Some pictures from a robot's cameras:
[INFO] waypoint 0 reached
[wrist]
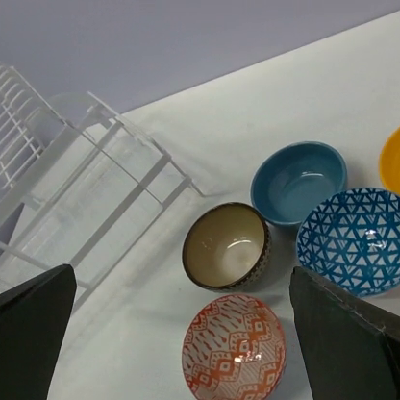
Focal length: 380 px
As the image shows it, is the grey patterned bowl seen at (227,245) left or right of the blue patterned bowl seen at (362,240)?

Left.

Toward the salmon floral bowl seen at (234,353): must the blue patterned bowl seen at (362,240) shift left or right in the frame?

Left.

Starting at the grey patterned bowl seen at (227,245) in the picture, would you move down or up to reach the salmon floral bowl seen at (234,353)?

Down.

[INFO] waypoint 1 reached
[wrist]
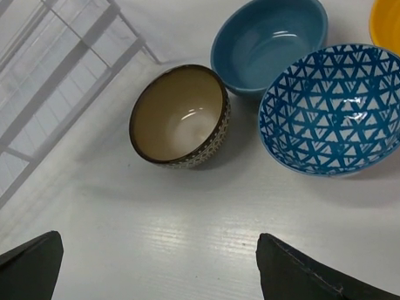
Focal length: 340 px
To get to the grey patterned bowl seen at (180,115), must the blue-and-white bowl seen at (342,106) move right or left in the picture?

Left.

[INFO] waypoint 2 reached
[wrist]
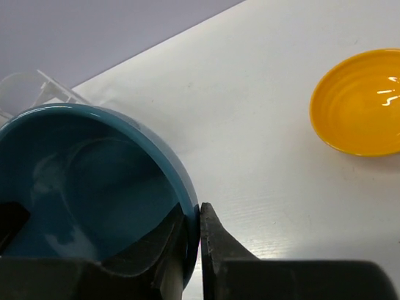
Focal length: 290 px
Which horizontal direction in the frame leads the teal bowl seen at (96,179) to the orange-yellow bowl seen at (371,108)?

Right.

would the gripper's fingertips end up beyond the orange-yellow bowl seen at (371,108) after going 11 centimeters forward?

No.

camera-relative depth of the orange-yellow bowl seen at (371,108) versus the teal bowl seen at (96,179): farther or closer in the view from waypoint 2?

Farther.

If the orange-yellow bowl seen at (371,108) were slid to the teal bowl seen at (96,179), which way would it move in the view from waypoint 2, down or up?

Down.

